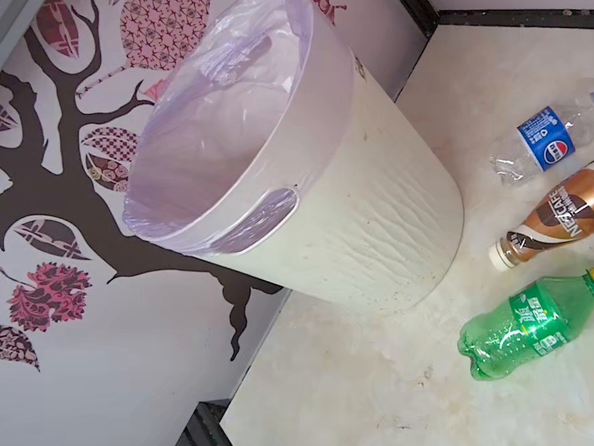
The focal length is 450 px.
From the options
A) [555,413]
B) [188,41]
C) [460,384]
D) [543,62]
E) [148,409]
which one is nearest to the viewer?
[555,413]

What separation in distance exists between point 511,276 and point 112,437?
615mm

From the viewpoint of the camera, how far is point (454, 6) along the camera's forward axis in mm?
720

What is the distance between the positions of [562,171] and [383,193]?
22.5 cm

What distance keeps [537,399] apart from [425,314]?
0.541 ft

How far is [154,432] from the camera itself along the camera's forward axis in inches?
30.56

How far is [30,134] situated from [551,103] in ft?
2.005

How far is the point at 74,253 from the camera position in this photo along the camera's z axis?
0.649 meters

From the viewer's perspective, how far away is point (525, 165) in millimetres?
457

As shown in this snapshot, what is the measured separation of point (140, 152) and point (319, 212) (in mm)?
233

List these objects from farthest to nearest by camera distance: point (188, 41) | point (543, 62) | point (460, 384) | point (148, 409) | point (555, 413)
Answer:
1. point (148, 409)
2. point (188, 41)
3. point (543, 62)
4. point (460, 384)
5. point (555, 413)

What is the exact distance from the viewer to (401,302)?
533 mm

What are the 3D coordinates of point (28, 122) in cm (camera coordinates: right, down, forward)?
(-28.2, -10.5, 58.6)

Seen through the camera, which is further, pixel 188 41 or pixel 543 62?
pixel 188 41

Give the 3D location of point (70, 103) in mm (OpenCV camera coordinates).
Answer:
(-247, -129, 598)

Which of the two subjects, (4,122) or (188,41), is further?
(188,41)

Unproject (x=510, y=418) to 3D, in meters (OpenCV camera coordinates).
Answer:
(0.213, 0.183, 0.410)

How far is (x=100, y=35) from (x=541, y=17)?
57.0 cm

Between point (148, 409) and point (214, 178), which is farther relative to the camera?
point (148, 409)

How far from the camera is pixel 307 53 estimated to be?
0.355 meters

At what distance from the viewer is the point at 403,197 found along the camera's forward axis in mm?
447

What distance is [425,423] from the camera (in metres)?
0.479

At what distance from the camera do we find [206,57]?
0.546 meters
